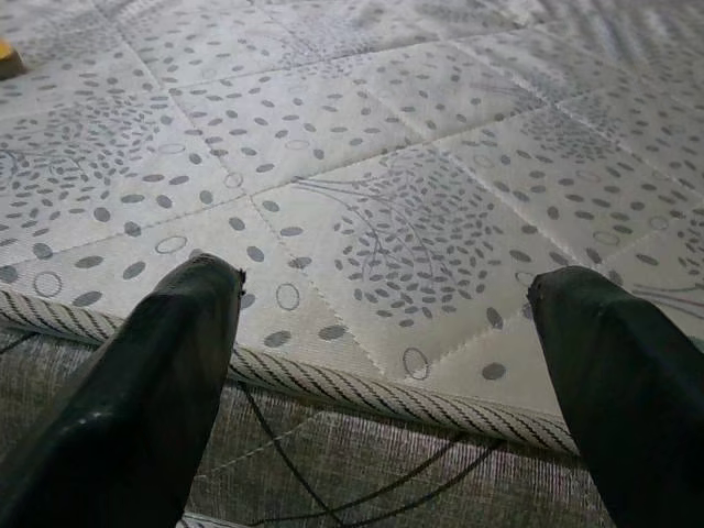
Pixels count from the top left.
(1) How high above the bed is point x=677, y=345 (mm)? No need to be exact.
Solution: Around 77 mm.
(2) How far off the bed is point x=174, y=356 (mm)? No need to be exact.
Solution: Around 67 mm.
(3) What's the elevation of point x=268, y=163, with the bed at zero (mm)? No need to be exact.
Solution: Around 0 mm.
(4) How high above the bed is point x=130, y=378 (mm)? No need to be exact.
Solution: Around 70 mm.
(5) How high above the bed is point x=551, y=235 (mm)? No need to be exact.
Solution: Around 0 mm.
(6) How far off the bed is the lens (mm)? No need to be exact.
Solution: Around 127 mm.
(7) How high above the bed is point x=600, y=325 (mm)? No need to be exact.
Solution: Around 70 mm.
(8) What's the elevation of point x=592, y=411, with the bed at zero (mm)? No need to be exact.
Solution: Around 57 mm.
